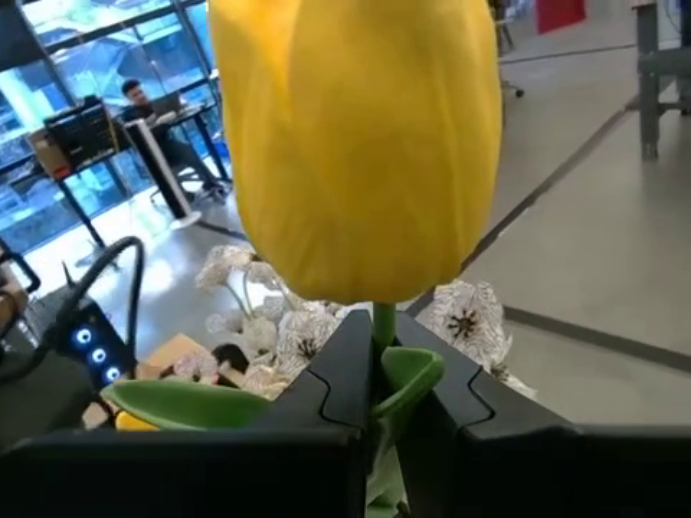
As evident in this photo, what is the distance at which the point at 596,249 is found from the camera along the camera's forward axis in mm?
2078

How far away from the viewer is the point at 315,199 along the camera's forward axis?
0.244 ft

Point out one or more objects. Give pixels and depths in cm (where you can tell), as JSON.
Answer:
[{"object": "yellow bud", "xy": [359, 137], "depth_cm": 7.0}, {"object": "curled leaf", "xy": [244, 400]}]

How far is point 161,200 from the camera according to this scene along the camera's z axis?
4535 mm

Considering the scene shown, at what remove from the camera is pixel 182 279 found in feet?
10.478

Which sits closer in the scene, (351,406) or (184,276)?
(351,406)

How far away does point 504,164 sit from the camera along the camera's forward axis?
10.102ft

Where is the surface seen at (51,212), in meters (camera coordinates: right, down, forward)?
(-2.572, -0.409, 4.020)

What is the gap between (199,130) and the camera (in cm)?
467.0

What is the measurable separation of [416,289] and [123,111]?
458.9cm

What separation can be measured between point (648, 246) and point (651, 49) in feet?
3.398

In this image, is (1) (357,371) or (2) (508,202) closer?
(1) (357,371)

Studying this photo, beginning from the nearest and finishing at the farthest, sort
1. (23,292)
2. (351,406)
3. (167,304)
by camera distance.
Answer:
(351,406)
(23,292)
(167,304)

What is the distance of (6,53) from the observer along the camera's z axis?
4125 millimetres

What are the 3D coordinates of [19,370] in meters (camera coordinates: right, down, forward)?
(-0.195, 0.067, 0.275)

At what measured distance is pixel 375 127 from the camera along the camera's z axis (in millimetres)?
69

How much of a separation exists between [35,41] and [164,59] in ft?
3.721

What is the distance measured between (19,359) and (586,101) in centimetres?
398.1
